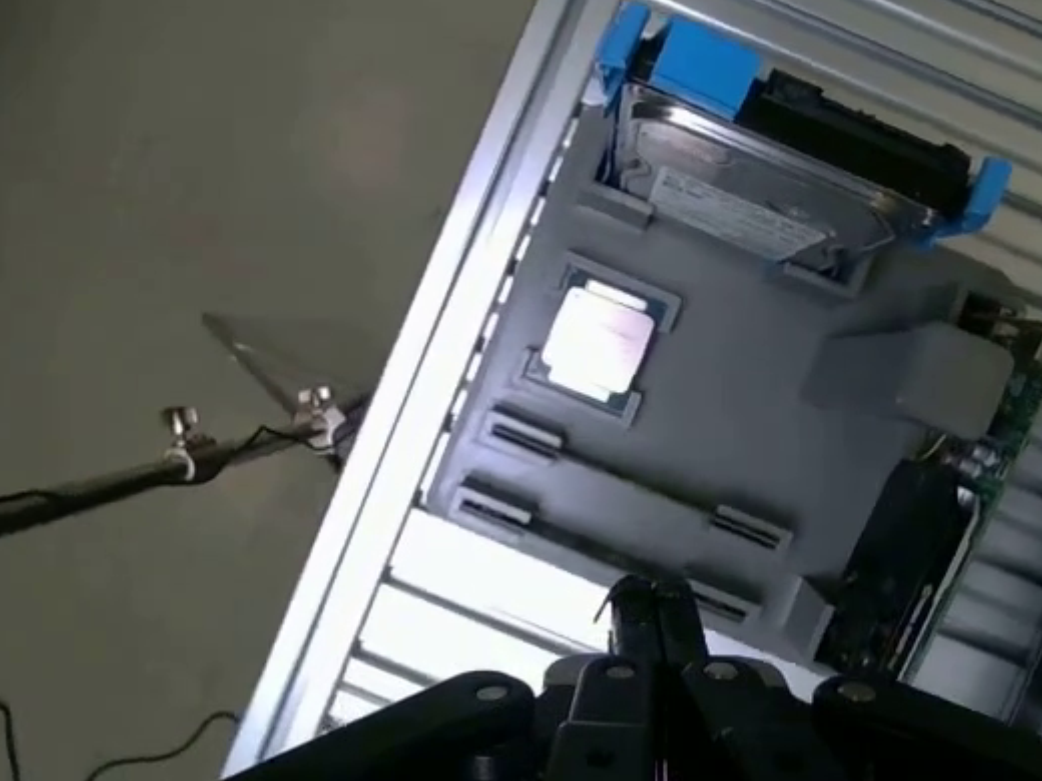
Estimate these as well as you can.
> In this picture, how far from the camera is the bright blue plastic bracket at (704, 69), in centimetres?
21.1cm
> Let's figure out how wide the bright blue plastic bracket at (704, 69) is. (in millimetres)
25mm
